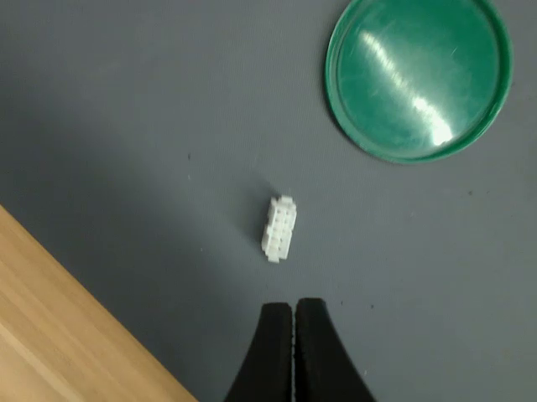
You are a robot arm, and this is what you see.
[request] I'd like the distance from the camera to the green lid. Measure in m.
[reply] 0.237 metres
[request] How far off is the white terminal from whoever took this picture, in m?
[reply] 0.229 metres
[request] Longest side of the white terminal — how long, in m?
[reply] 0.031 metres
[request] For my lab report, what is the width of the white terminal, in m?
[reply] 0.013 metres
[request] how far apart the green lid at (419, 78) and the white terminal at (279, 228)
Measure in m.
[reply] 0.095 metres
